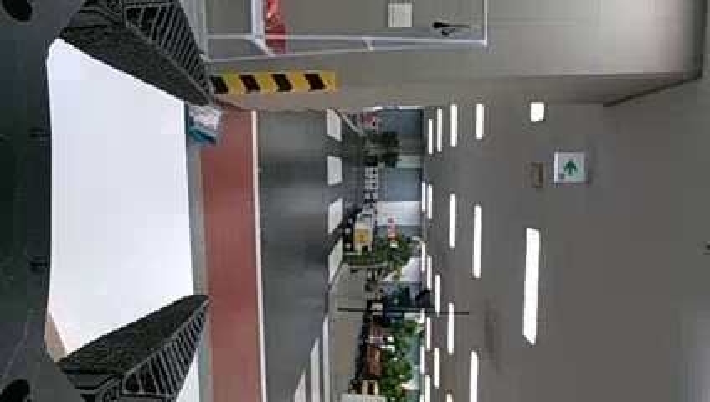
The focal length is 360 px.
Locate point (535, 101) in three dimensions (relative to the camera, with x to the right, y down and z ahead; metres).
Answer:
(1.275, -0.697, 2.558)

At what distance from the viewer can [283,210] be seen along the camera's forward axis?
12.964ft

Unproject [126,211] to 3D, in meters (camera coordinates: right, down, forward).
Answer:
(-0.265, 0.014, 0.416)

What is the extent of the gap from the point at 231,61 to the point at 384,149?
31.334ft

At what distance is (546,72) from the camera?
190.1 centimetres

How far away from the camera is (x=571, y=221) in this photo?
3163mm

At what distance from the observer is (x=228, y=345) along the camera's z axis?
304.2 cm

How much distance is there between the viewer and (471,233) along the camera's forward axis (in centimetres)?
687.1

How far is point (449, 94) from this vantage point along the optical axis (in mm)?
2331

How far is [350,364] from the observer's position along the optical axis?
9473 mm

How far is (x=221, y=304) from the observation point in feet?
9.83

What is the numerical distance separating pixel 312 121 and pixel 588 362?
434.0cm

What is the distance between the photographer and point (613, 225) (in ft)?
8.41

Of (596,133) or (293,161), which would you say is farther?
(293,161)

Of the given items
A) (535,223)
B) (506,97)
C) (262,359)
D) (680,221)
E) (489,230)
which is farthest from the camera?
(489,230)

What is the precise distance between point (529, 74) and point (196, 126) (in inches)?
71.03

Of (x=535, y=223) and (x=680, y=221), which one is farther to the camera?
(x=535, y=223)

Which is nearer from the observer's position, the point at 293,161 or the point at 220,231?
the point at 220,231

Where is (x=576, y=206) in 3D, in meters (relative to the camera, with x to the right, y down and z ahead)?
(1.894, 0.063, 3.078)

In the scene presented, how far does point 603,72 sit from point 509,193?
3035 mm

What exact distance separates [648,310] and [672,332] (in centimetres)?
19.1

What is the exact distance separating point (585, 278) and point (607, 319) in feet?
1.25

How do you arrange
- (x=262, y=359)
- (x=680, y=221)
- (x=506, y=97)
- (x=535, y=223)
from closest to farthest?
(x=680, y=221) → (x=506, y=97) → (x=262, y=359) → (x=535, y=223)
